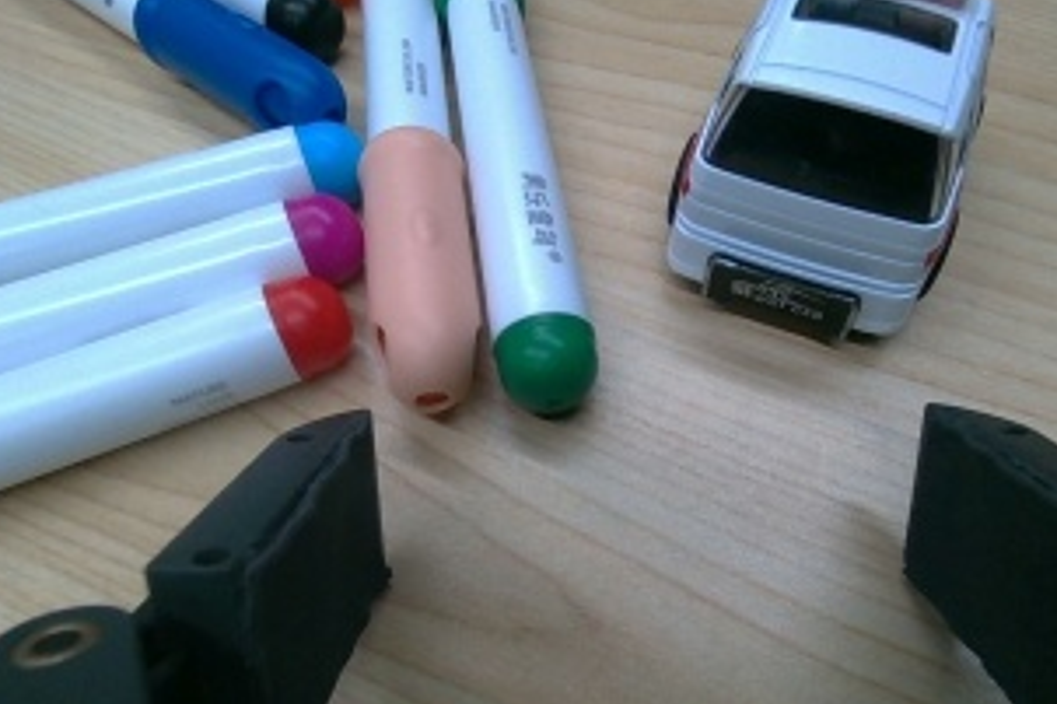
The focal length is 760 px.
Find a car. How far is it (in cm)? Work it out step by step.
Location: (813, 194)
Opposite edges: (715, 99), (961, 181)
Size in the image = √((961 - 715)² + (181 - 99)²) = 259 px
Physical size ≈ 3.6 cm
Distance from the camera = focal length × physical size / size in the image = 760 × 3.6 / 259 = 10.6 cm
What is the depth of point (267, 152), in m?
0.12
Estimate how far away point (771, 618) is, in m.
0.10
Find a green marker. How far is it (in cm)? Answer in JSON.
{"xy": [540, 330], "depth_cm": 10.5}
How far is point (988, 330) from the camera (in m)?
0.13
